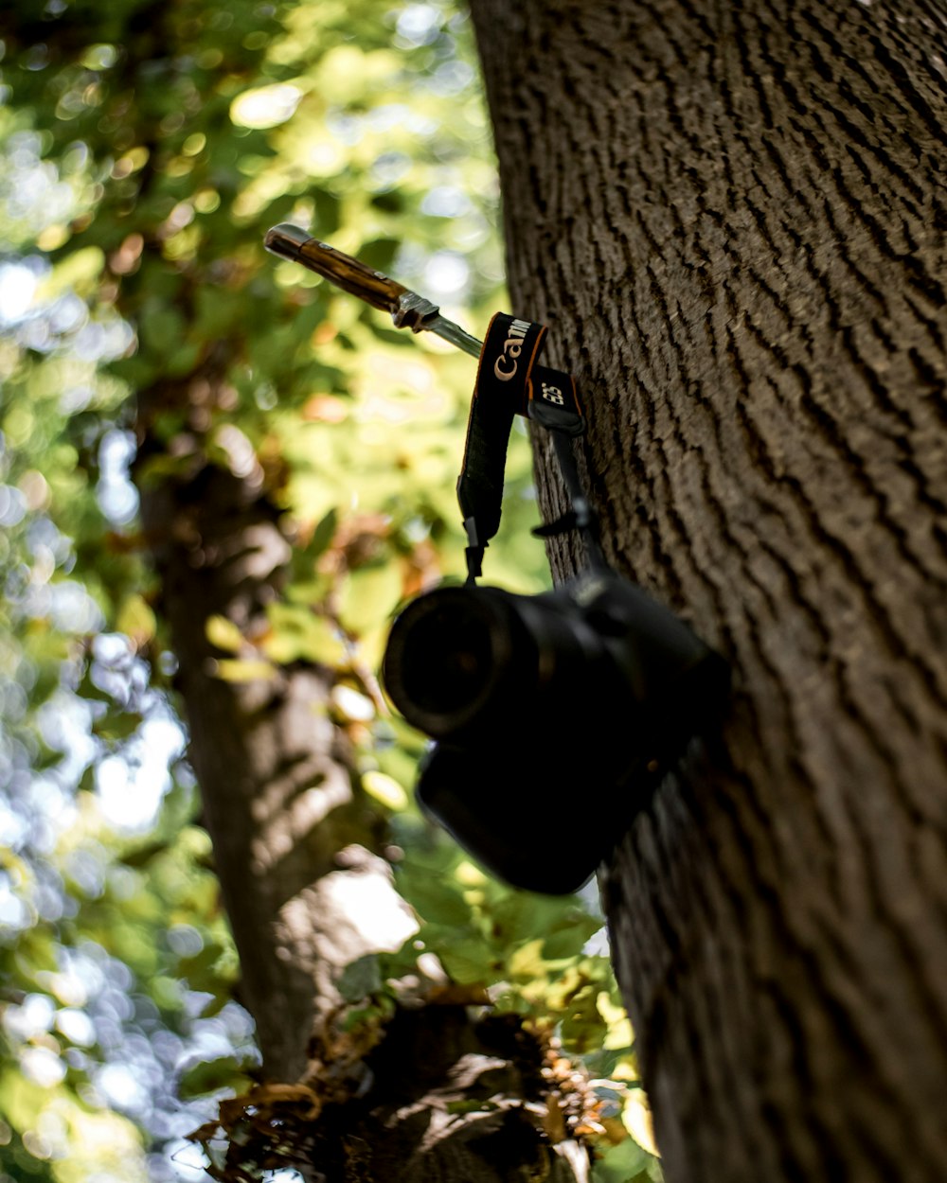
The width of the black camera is 13.8 centimetres.
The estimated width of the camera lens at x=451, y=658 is 7.4 centimetres.
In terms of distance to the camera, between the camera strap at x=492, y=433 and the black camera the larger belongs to the camera strap.
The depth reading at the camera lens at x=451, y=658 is 79.2 centimetres.
